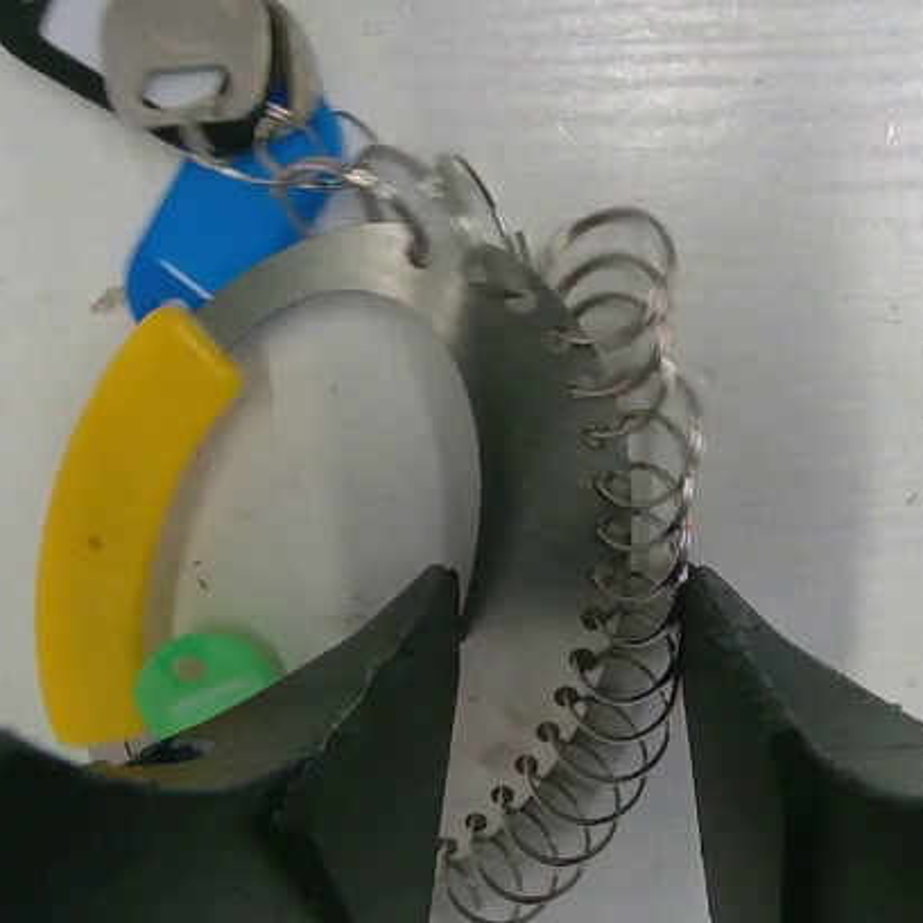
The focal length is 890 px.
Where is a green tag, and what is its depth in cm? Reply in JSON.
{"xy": [197, 675], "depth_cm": 15.1}
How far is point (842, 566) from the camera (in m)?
0.151
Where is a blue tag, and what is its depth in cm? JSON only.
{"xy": [218, 222], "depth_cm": 13.8}
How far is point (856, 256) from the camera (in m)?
0.137
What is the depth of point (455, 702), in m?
0.088
